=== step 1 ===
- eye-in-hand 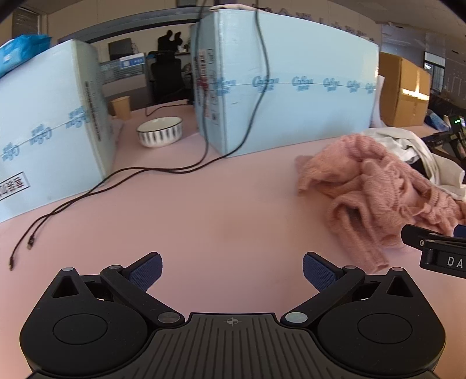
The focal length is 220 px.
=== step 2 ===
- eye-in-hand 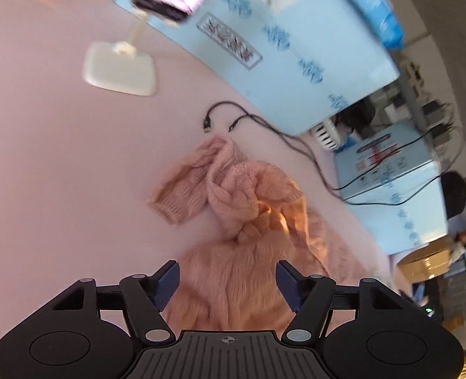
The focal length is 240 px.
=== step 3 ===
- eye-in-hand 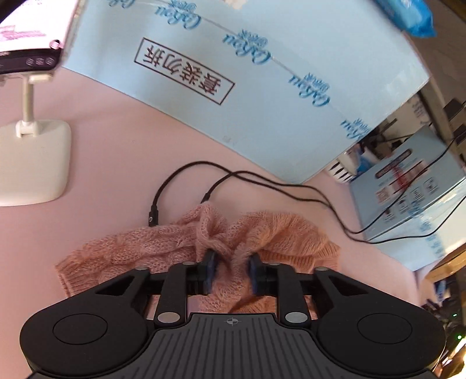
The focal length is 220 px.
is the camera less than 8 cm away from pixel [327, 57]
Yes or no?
No
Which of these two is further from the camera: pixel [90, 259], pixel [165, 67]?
pixel [165, 67]
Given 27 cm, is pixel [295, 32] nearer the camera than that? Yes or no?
Yes
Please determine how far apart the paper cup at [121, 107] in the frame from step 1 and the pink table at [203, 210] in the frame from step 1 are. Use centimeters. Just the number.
66.6
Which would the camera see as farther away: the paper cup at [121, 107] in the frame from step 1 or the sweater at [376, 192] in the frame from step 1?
paper cup
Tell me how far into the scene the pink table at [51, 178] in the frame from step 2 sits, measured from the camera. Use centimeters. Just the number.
16.4
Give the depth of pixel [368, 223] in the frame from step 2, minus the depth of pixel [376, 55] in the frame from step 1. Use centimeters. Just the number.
25.4
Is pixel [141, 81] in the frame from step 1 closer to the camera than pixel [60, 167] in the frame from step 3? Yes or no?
No
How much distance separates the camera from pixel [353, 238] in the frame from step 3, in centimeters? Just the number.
37.8
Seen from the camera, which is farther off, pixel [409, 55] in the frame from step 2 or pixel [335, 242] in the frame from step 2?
pixel [409, 55] in the frame from step 2
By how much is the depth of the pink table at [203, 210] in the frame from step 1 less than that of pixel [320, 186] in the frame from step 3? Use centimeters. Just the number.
10.6
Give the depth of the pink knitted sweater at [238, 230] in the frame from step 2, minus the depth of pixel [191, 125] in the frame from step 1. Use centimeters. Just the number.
-32.0
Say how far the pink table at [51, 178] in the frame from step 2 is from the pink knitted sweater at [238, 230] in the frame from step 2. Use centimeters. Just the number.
19.6
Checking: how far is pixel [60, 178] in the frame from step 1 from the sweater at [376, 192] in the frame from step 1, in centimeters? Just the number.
49.7
